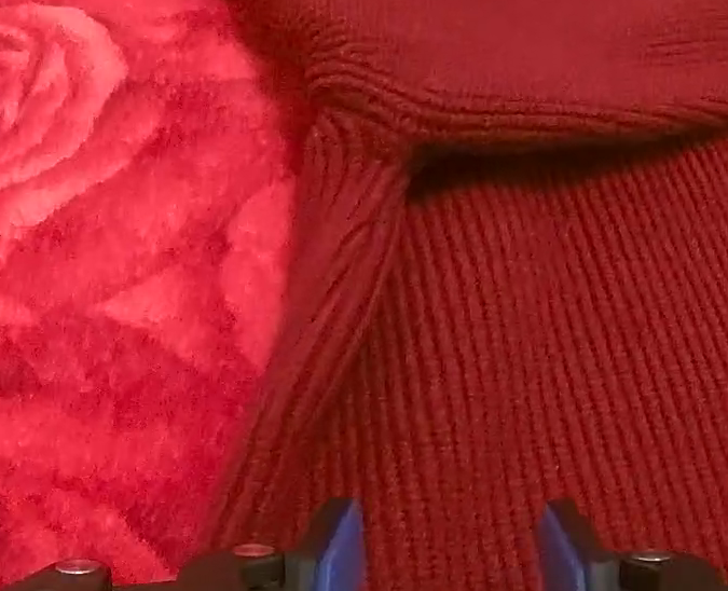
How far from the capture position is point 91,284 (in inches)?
9.67

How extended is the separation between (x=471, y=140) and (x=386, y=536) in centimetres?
12.6

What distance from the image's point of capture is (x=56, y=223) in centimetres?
26.0

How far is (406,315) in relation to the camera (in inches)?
9.15

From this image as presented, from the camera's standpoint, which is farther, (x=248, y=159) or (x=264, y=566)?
(x=248, y=159)

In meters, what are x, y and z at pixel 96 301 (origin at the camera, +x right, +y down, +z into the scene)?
(-0.083, 0.001, 0.241)

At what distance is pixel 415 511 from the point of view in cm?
19.8

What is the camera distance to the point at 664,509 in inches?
7.83

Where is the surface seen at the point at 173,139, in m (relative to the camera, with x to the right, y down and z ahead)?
(-0.071, -0.057, 0.287)

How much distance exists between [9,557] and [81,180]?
0.14 meters

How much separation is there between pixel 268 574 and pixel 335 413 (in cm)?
11.0

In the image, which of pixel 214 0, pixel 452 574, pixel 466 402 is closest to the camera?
pixel 452 574

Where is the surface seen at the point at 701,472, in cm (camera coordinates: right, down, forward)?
(9.3, 4.9, 20.5)

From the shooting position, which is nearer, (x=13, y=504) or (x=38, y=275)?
(x=13, y=504)

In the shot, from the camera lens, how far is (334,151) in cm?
25.0

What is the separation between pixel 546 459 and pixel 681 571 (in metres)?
0.12

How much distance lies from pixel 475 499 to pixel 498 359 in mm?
44

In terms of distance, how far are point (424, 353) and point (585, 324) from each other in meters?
0.05

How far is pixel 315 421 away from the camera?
204 millimetres

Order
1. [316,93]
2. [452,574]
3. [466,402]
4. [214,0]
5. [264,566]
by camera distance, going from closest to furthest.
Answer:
[264,566]
[452,574]
[466,402]
[316,93]
[214,0]

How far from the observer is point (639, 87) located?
27.0 centimetres

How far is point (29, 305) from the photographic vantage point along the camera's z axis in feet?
0.78

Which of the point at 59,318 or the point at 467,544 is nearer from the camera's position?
the point at 467,544
